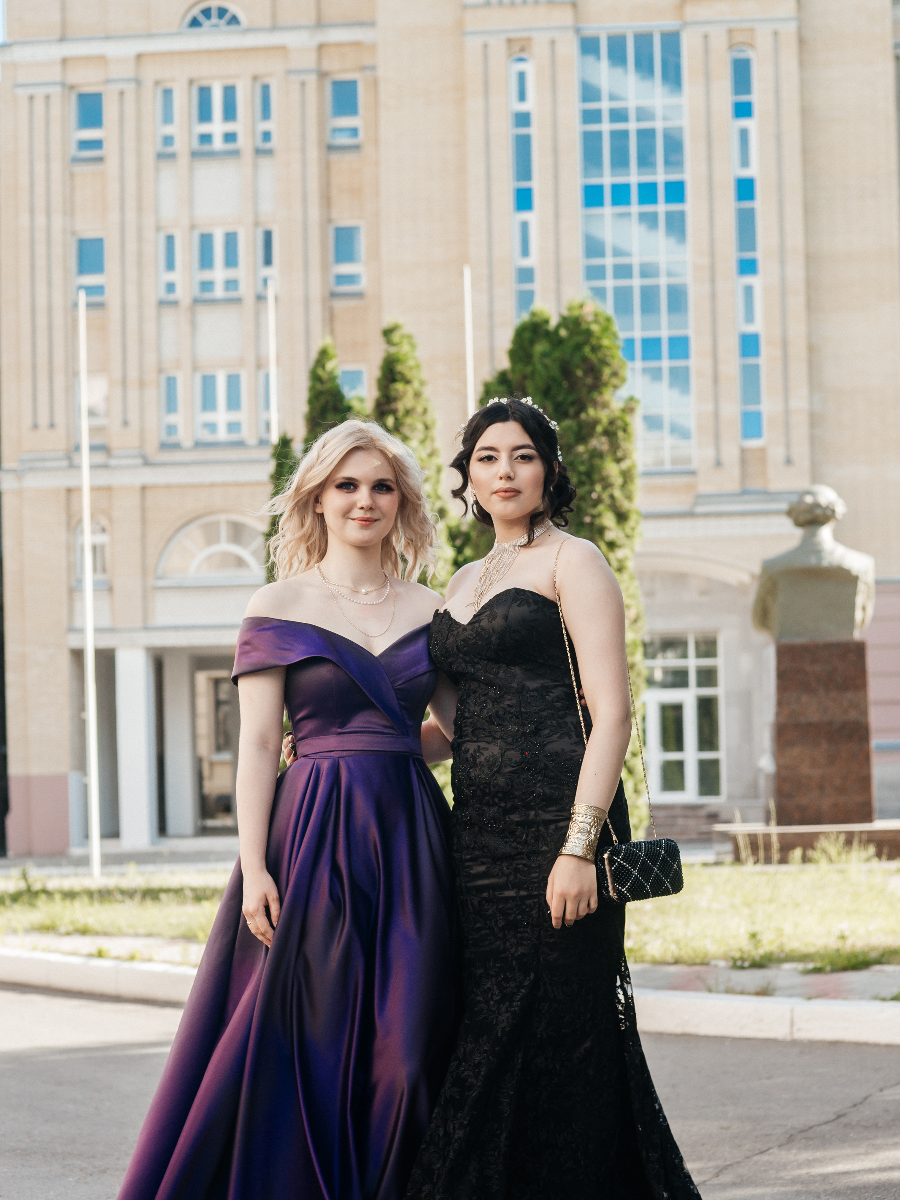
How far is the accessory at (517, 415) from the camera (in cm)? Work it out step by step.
Endpoints: (461, 431), (557, 431)
Actual size ≈ 18.1 cm
Apparent size = 557 - 461 = 96 px
Focal length ≈ 2110 px
Depth = focal length * actual size / apparent size = 2110 * 18.1 / 96 = 397.8 cm
